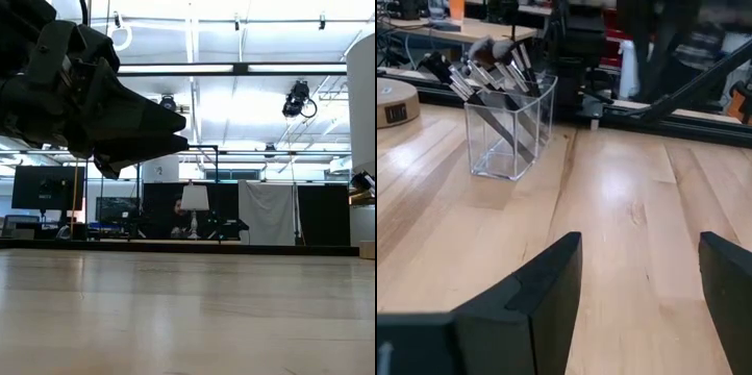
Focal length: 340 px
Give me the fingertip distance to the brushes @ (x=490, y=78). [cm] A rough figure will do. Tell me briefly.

About 33 centimetres.

